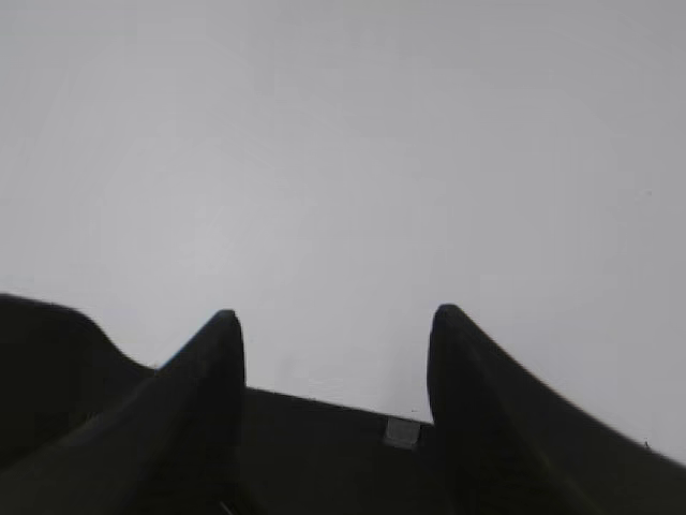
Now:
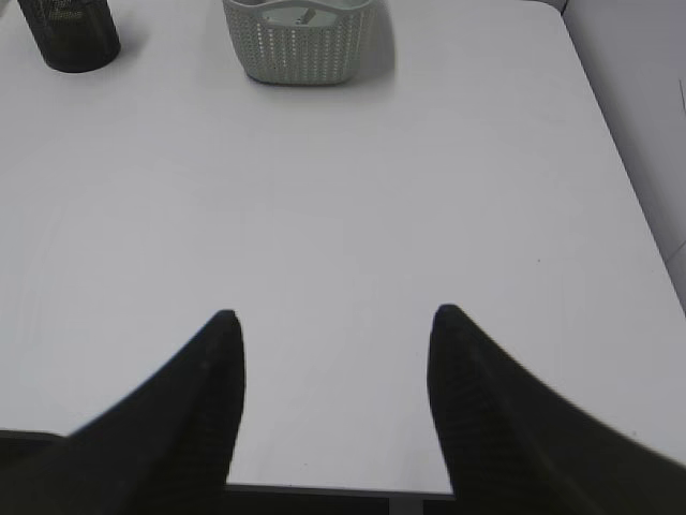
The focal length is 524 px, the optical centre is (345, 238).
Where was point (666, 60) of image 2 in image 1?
out of view
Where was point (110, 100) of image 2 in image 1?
out of view
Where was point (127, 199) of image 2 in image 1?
[157, 50]
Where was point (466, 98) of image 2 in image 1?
out of view
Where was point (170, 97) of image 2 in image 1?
out of view
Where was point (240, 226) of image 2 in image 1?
[282, 104]
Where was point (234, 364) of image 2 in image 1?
on the gripper
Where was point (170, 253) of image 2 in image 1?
[202, 125]
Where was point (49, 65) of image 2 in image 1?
out of view
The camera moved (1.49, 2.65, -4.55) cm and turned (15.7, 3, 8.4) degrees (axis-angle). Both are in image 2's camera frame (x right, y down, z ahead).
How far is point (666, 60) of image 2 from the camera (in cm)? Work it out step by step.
Match in image 1: out of view, so can't triangulate
Depth by eye: about 50.9 cm
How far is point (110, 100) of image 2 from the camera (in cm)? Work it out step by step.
Match in image 1: out of view, so can't triangulate
Depth by eye: about 50.9 cm
